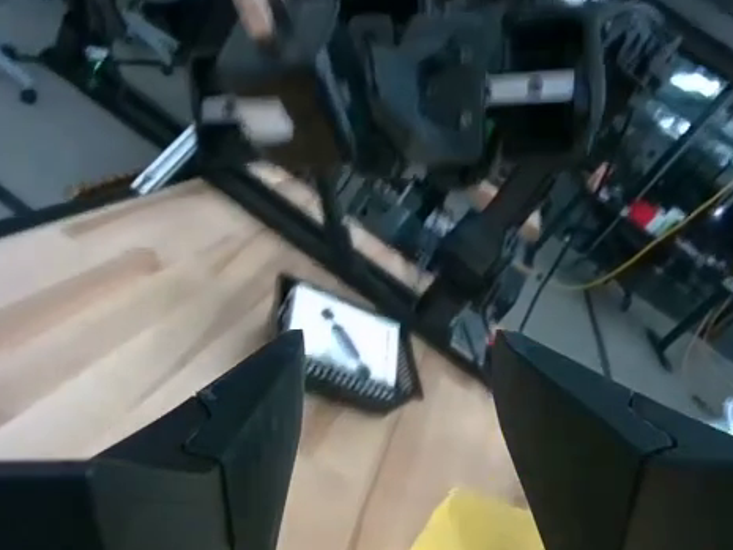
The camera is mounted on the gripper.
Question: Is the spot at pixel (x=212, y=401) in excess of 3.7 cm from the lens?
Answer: Yes

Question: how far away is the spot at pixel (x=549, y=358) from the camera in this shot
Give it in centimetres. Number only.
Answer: 8.8

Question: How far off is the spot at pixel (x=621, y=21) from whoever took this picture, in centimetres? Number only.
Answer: 39.6

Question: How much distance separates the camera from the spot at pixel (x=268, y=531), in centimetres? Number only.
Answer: 8.0

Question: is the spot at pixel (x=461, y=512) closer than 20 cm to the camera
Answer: No

